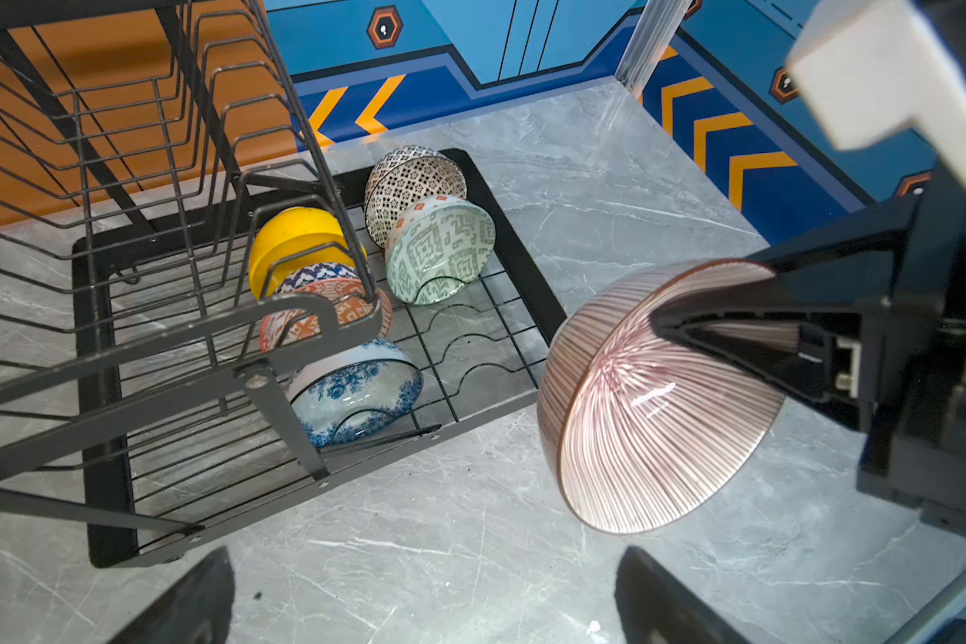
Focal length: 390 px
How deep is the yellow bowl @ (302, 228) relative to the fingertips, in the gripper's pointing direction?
11.2 inches
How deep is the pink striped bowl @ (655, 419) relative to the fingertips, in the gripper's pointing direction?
4.1 inches
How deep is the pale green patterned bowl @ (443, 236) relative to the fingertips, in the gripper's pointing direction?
14.9 inches
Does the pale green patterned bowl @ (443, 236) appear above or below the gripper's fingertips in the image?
Above
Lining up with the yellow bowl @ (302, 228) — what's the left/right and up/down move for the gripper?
Left by 4.0 inches and up by 0.8 inches
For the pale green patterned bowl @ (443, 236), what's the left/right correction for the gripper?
Right by 0.9 inches
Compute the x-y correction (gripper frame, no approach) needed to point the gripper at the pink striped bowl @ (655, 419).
Right by 4.7 inches and down by 1.4 inches
